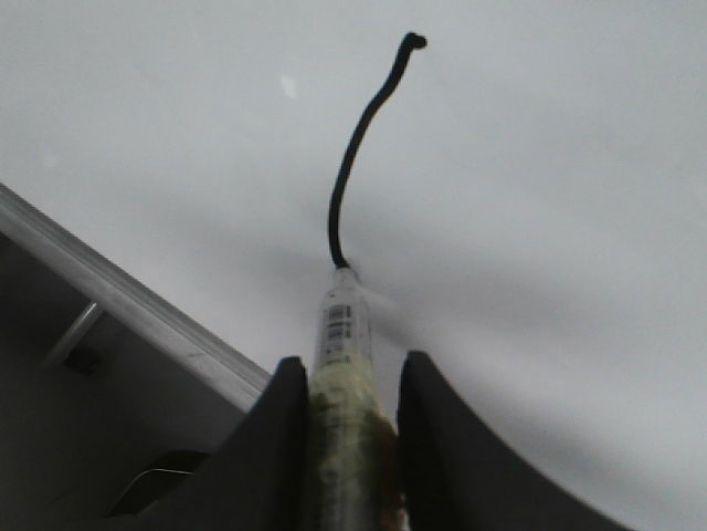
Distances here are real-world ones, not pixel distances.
Input: Based on this photo, what's the distance between the spot at (571,491) and the spot at (450,340)? A rough figure will do.
Output: 57 mm
Input: distance between the spot at (392,108) and the spot at (464,387)? A rough figure will do.
Output: 86 mm
Input: Depth to the spot at (392,108), please. A rough figure will do.
Output: 152 mm
Input: How far does the spot at (450,340) lie from the point of view of this shot? A rough figure will do.
Output: 165 mm
Input: Say the depth of the spot at (571,491). A rough figure will do.
Output: 162 mm
